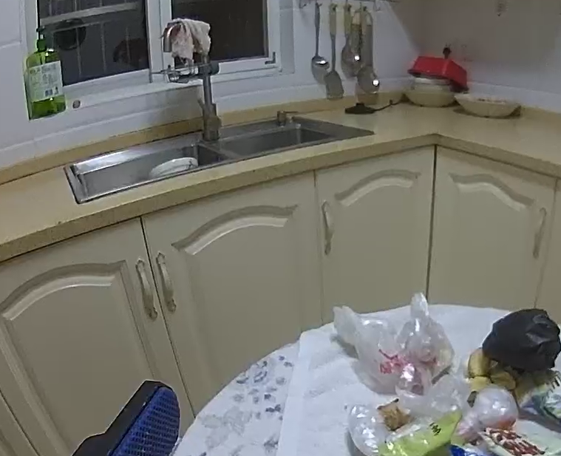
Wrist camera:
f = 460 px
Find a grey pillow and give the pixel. not in the image
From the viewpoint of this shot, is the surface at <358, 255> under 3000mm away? yes
